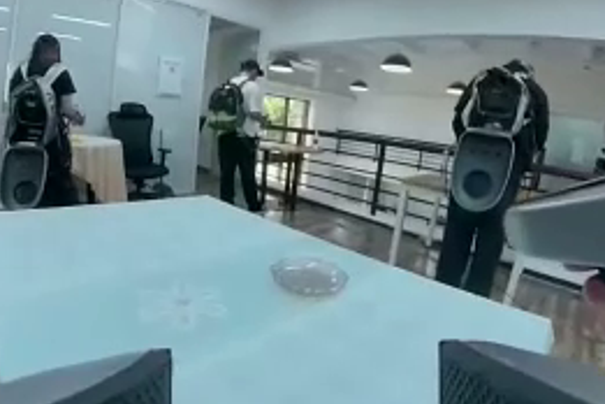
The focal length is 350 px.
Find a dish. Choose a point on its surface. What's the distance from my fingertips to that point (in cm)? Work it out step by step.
Where the fingertips would meet: at (328, 346), depth ~ 11.0 cm
Dish: at (309, 277), depth ~ 70.7 cm
Ahead = object depth - fingertip depth = 70.7 - 11.0 = 59.7 cm
Right of the fingertips ~ 0.2 cm
Down from the fingertips ~ 13.6 cm
Total distance = sqrt(ahead**2 + right**2 + down**2) = sqrt(59.7**2 + 0.2**2 + 13.6**2) = 61.2 cm
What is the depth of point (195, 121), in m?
3.981
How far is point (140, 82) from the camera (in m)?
3.378
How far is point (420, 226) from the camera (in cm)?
362.2
